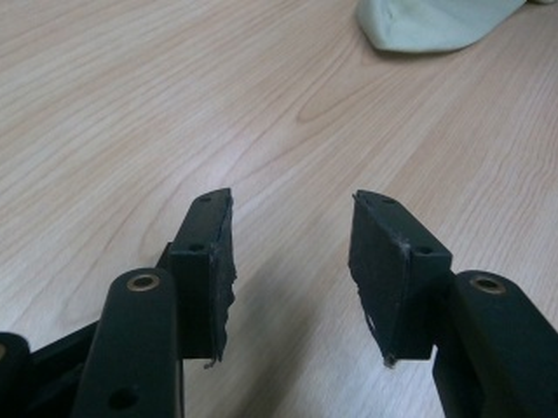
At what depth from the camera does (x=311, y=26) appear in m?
0.212

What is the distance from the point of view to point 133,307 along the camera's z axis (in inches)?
2.45

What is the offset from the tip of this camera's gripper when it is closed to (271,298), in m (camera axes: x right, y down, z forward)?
(-0.006, 0.021, 0.007)

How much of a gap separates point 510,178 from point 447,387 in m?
0.131

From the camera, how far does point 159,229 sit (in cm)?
12.8

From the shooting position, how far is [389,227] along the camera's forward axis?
0.082m

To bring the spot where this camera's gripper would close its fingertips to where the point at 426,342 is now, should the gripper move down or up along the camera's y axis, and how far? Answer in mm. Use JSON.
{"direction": "down", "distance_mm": 20}

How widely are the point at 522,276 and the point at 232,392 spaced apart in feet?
0.369

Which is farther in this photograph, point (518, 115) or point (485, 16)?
point (485, 16)

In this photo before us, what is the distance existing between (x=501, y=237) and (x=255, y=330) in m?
0.104

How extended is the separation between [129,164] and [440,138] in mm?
137

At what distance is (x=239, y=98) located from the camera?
0.170 meters

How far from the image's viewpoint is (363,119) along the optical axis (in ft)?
0.579

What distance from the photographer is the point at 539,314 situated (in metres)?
0.064

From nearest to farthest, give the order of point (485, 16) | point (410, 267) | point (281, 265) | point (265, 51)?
point (410, 267) < point (281, 265) < point (265, 51) < point (485, 16)

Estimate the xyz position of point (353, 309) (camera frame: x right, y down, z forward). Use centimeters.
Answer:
(2.4, 3.3, 12.4)

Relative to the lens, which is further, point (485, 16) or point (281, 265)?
point (485, 16)

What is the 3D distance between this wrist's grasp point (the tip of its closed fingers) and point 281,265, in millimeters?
19

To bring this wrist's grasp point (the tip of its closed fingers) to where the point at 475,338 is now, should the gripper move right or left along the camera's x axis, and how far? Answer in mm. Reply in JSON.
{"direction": "right", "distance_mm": 28}

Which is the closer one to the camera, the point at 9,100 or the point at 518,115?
the point at 9,100

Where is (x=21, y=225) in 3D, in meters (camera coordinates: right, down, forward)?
(-0.084, 0.005, 0.119)

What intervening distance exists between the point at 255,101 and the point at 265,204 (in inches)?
2.19

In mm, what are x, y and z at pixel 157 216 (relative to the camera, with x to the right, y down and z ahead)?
(-42, 3, 130)

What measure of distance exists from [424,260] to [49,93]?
157 millimetres

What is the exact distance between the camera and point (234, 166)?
0.148 metres

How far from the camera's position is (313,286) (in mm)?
126

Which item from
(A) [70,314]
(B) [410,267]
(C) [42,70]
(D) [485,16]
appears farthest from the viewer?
(D) [485,16]
